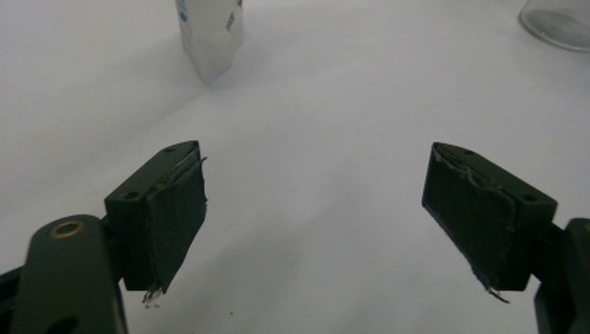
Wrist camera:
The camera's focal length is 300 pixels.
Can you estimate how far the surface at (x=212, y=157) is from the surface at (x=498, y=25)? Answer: Around 11.6 in
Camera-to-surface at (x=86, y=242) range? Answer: Around 2.5 in
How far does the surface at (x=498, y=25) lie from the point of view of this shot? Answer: Around 11.1 in
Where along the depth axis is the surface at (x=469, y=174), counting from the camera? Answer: Around 3.2 in
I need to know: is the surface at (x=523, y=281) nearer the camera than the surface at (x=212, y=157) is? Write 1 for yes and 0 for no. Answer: 1
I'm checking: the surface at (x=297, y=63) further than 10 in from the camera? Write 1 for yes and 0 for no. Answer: 0
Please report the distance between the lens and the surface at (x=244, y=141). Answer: Around 6.7 in
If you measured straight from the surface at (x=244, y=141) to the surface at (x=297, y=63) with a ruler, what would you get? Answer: Around 3.2 in
